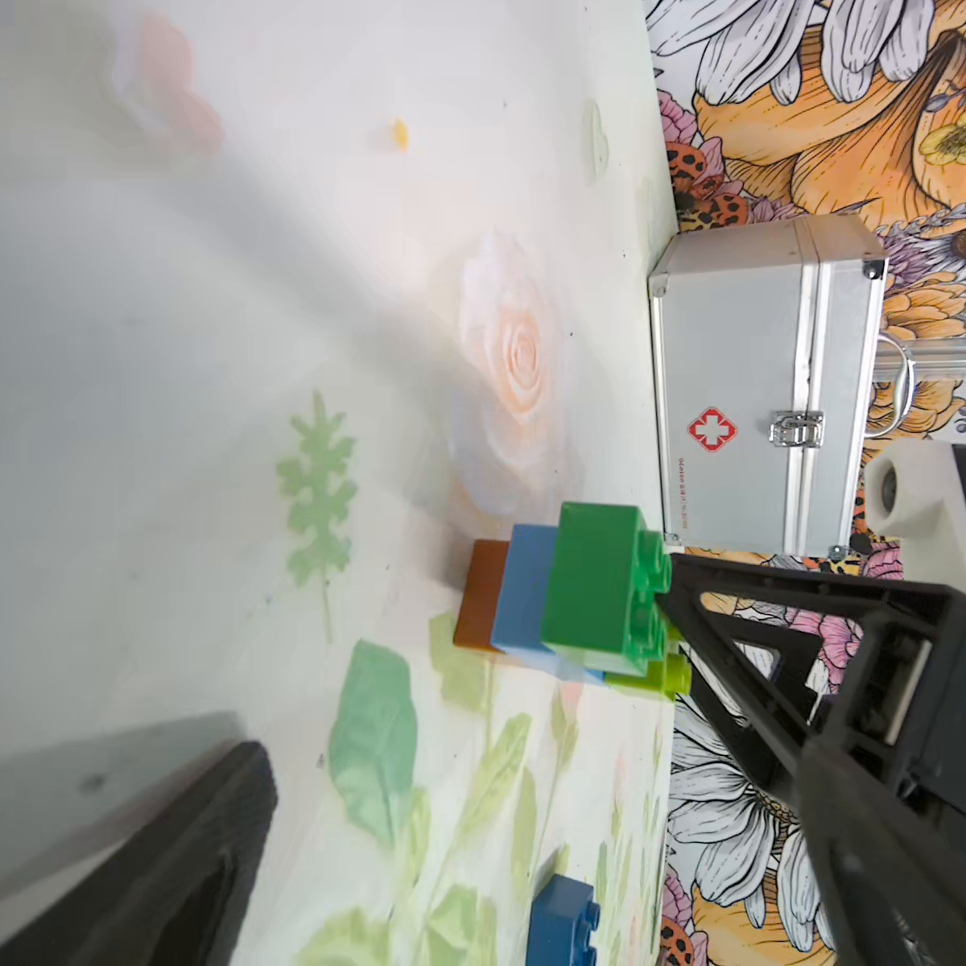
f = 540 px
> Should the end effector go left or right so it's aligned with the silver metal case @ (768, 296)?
right
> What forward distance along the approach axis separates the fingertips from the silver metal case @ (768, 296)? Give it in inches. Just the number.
13.7
